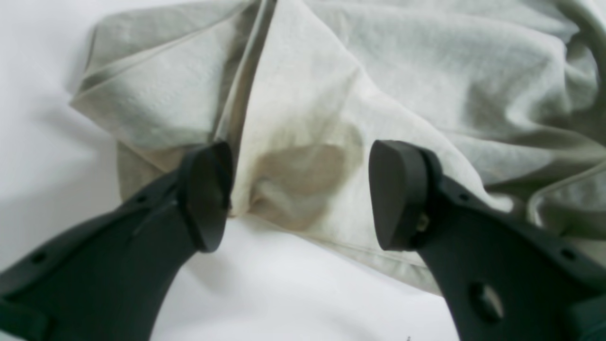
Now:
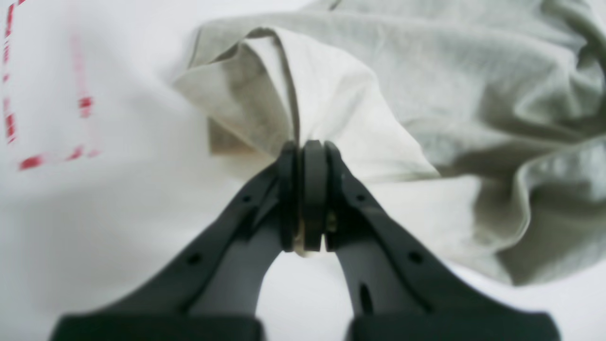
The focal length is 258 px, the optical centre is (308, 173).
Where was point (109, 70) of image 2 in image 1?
out of view
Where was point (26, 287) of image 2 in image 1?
out of view
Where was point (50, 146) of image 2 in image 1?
out of view
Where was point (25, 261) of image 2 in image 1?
out of view
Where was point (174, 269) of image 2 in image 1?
on the gripper
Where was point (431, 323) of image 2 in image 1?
on the gripper
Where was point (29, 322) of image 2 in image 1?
out of view
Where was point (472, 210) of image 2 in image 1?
hidden
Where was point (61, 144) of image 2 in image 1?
out of view
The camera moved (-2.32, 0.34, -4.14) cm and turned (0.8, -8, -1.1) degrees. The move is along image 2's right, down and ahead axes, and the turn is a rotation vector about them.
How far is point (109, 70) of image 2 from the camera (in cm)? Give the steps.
In image 1: out of view, so can't triangulate
Estimated depth ≈ 21.6 cm
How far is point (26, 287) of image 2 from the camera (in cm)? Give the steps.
In image 1: out of view, so can't triangulate
Estimated depth ≈ 21.1 cm
